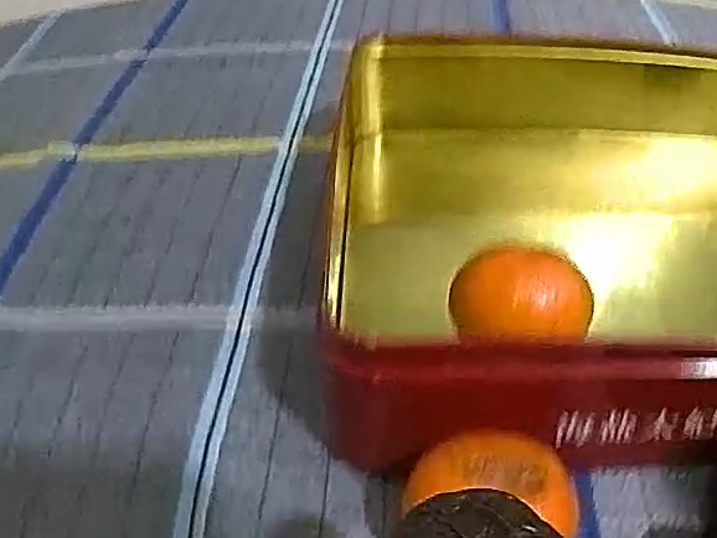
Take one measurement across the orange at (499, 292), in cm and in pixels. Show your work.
Real span ≈ 4.1 cm
Edge pixels: (449, 292), (591, 292)
Span in pixels = 591 − 449 = 142 px
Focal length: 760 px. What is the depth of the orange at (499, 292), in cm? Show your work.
Distance = focal length × real span / span in pixels = 760 × 4.1 / 142 = 21.9 cm
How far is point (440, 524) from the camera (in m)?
0.107
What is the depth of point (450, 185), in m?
0.299
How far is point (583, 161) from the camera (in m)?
0.315
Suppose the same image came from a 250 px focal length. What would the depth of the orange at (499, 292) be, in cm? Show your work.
Distance = focal length × real span / span in pixels = 250 × 4.1 / 142 = 7.2 cm
